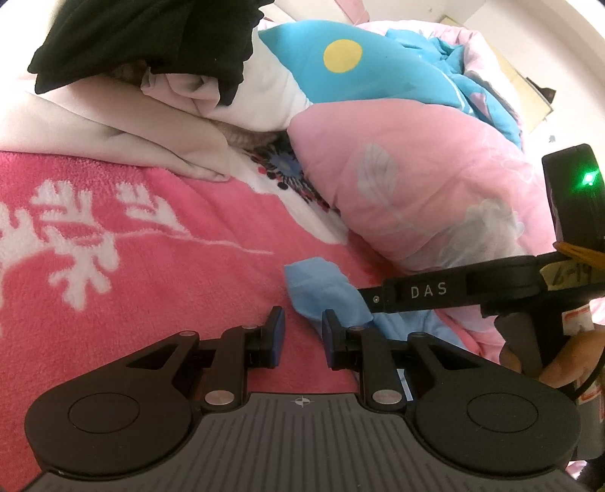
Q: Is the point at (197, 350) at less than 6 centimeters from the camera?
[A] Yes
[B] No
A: [B]
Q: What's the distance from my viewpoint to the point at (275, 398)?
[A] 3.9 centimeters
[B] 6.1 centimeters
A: [B]
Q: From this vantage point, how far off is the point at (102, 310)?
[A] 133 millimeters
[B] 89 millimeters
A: [B]
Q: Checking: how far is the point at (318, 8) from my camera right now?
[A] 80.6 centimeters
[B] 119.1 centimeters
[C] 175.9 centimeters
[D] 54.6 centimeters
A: [A]
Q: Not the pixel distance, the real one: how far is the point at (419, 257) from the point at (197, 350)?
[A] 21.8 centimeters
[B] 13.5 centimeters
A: [A]
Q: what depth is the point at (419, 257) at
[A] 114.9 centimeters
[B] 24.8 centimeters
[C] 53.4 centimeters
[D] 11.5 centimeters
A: [B]
